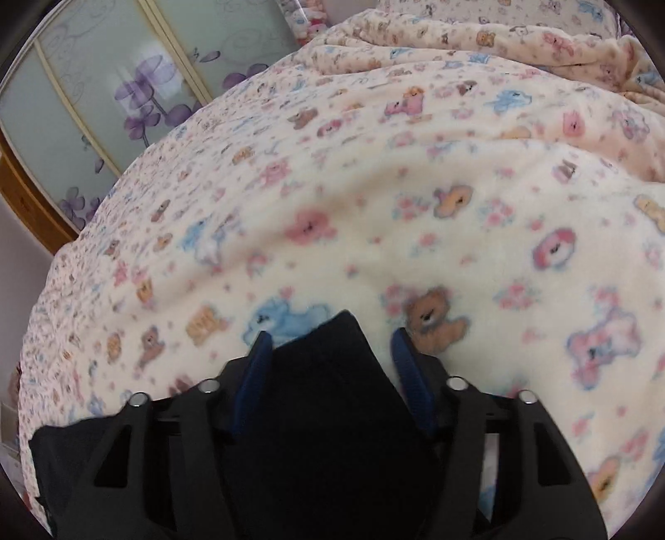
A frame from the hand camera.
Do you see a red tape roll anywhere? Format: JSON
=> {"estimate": false}
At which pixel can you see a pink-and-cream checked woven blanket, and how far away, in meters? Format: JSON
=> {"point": null, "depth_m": null}
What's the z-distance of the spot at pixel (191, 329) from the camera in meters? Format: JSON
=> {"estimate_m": 0.159}
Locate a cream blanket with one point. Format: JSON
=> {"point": [374, 187]}
